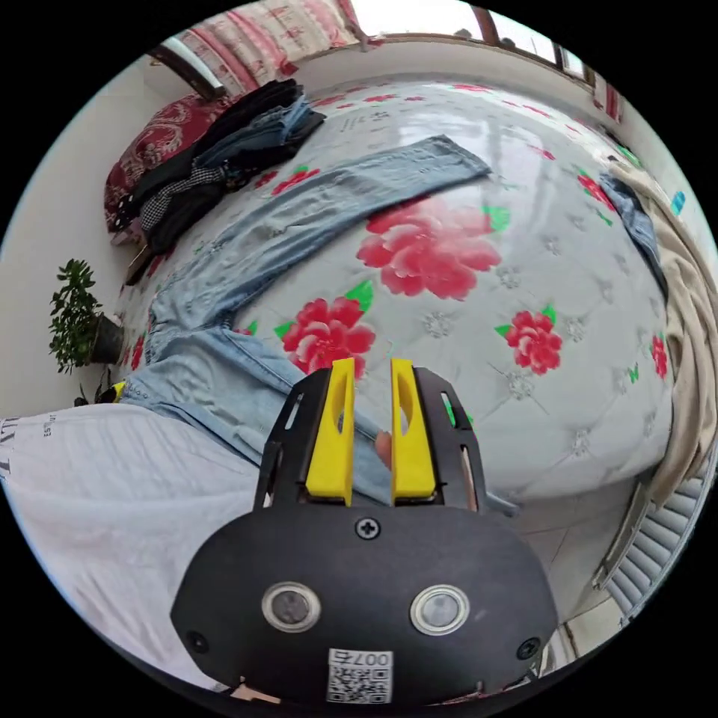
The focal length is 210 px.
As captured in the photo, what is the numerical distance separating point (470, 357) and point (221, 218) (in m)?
0.675

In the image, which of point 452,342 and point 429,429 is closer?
point 429,429

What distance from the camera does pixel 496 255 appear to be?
21.1 cm

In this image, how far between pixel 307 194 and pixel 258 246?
146 millimetres

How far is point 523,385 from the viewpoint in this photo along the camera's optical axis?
0.184 m

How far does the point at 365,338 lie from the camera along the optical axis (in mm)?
242

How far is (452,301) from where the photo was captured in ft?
0.721

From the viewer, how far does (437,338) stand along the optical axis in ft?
0.716

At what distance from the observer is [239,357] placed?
0.889 ft

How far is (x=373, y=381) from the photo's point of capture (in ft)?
0.757

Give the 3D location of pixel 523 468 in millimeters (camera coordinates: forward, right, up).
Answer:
(170, 170, -106)

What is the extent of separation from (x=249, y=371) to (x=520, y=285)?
36.7 cm

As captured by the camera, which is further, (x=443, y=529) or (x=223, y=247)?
(x=223, y=247)

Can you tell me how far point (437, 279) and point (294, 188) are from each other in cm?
37.2

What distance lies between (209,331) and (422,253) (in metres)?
0.353

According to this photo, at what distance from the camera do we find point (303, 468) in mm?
65

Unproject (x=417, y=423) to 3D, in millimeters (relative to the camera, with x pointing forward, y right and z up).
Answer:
(79, 21, -22)

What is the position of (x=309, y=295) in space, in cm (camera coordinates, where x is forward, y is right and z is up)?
(27.4, -7.4, 9.9)

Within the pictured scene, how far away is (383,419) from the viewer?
0.221m

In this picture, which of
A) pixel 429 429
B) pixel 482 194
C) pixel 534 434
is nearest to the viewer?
pixel 429 429

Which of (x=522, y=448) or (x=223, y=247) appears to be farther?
(x=223, y=247)

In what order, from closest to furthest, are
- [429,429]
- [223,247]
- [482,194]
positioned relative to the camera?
[429,429], [482,194], [223,247]

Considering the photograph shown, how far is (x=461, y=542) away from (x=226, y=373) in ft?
1.132
